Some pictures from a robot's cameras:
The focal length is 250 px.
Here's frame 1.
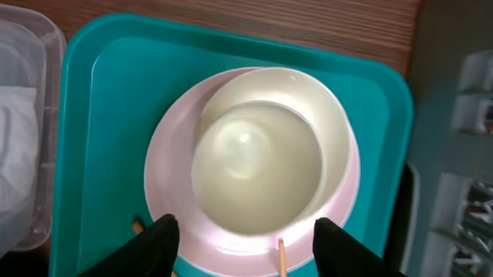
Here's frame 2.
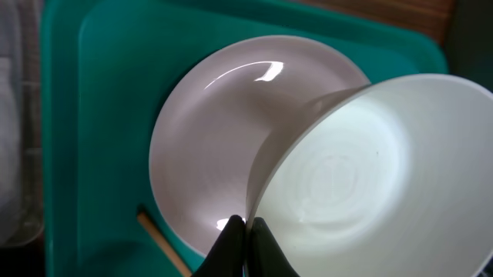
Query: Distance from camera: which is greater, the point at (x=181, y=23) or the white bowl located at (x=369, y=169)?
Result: point at (x=181, y=23)
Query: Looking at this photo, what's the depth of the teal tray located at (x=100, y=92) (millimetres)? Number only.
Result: 175
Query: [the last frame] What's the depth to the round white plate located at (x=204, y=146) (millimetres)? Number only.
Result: 193
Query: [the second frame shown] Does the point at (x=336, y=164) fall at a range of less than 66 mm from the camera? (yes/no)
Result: No.
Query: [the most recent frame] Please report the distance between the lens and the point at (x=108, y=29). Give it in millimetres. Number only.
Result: 167
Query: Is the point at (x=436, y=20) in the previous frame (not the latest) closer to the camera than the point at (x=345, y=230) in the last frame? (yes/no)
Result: No.
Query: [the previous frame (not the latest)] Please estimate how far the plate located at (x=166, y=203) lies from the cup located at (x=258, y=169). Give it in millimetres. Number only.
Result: 85
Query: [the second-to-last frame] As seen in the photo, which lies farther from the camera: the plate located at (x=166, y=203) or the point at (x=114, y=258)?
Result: plate located at (x=166, y=203)
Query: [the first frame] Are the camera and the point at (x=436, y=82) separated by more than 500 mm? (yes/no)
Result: No.
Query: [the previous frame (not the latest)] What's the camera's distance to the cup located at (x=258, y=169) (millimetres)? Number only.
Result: 228
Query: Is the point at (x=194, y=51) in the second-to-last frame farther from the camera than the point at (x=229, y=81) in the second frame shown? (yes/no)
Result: Yes.
